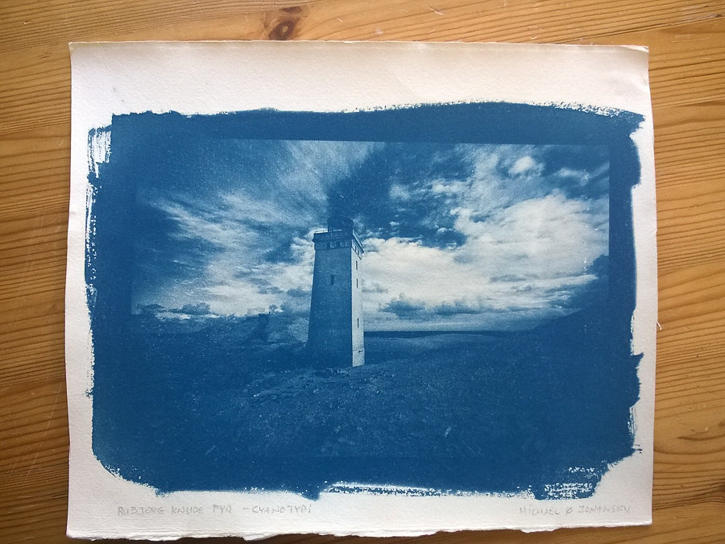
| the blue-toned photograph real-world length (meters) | 0.275 |
